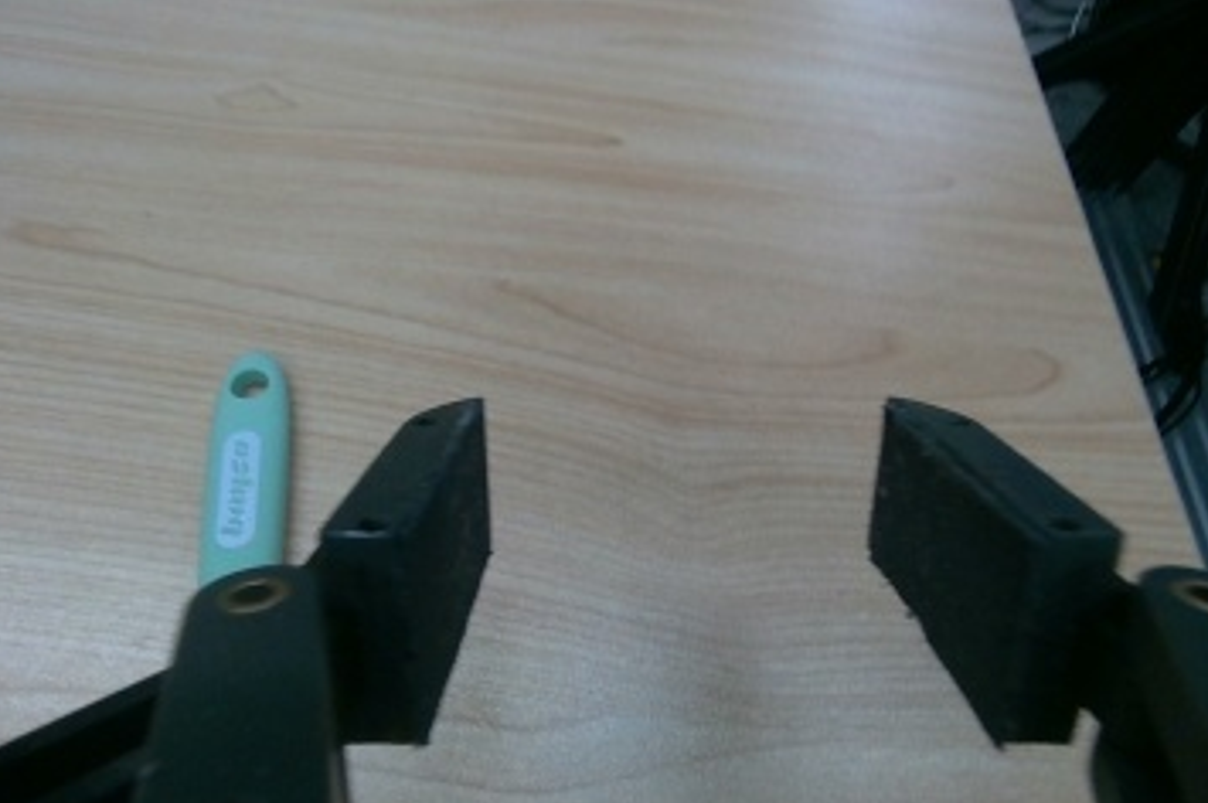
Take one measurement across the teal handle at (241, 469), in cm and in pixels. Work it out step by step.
True size ≈ 1.4 cm
Opposite edges: (210, 467), (288, 474)
Size in pixels = √((288 − 210)² + (474 − 467)²) = 78 px
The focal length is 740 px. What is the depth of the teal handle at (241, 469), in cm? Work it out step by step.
Depth = focal length × true size ÷ size in pixels = 740 × 1.4 ÷ 78 = 13.3 cm
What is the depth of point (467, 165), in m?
0.20
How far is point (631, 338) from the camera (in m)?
0.17
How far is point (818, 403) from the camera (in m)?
0.17
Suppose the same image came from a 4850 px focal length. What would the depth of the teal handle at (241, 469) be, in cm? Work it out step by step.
Depth = focal length × true size ÷ size in pixels = 4850 × 1.4 ÷ 78 = 87.1 cm
